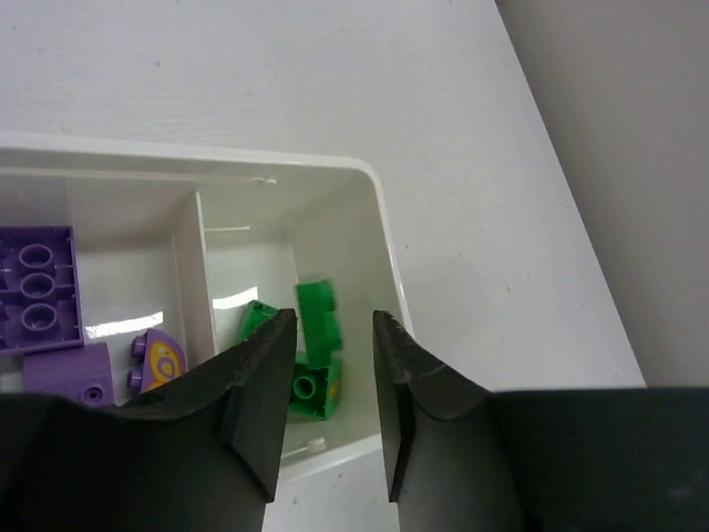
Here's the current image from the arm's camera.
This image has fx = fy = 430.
Q1. I'm trying to tell which is farther from the camera, the surface at (497, 95) or the surface at (363, 32).
A1. The surface at (497, 95)

Q2. I'm trying to tell which is farther from the camera, the surface at (640, 268) or the surface at (250, 251).
A2. The surface at (640, 268)

Q3. I'm trying to tell which is farther from the camera, the surface at (694, 353) or the surface at (204, 318).
A3. The surface at (694, 353)

Q4. How far is the surface at (348, 379) from where the picture was taken?
A4. About 251 millimetres

Q5. Kindly provide the distance between the surface at (348, 379) and the surface at (363, 32).
A5. About 321 millimetres

